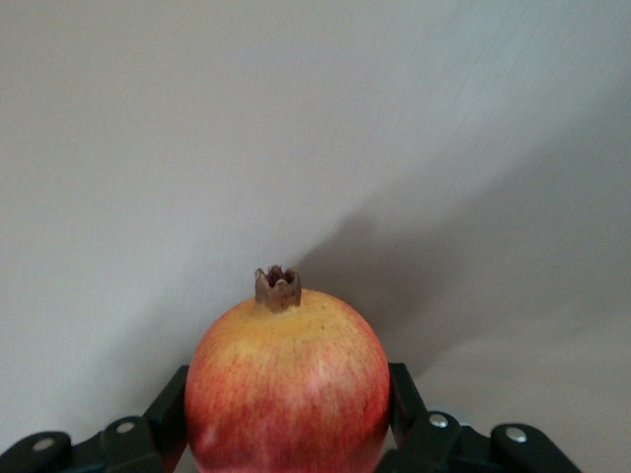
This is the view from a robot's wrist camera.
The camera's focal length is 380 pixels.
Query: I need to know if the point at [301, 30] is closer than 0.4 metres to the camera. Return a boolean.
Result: true
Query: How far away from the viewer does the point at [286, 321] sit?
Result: 0.123 metres
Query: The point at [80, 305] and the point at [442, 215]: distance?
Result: 0.208 metres
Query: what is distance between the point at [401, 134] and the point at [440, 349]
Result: 0.102 metres
